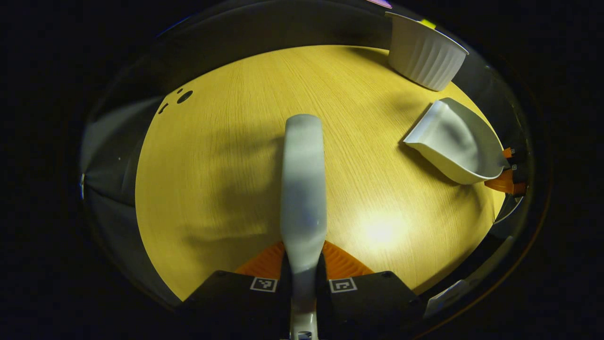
viewer distance to point (364, 270):
8.5 centimeters.
point (297, 284) compared to point (256, 284), nearer:
Point (256, 284).
true distance point (357, 276) to point (312, 275):
3.7 centimeters.
depth reading for point (350, 283):
6.6 centimeters.
point (272, 276) depth from viewpoint:
8.3 centimeters.
sensor-to-point (312, 275) distance:
9.2 centimeters.
